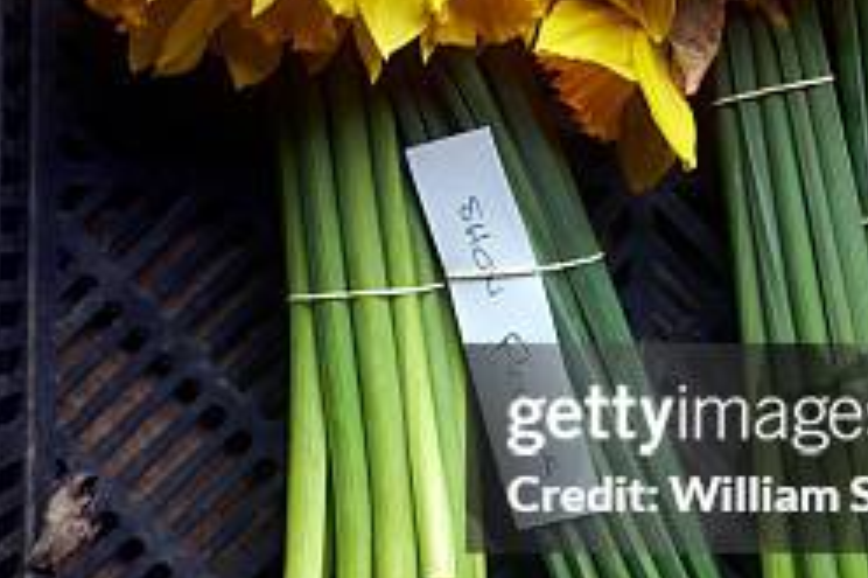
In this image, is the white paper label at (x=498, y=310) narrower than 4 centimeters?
yes
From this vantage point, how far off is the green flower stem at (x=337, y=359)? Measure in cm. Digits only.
75.0
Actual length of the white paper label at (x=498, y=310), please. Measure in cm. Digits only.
9.7
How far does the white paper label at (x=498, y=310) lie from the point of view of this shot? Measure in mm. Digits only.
757
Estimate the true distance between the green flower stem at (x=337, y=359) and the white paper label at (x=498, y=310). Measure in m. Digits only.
0.041
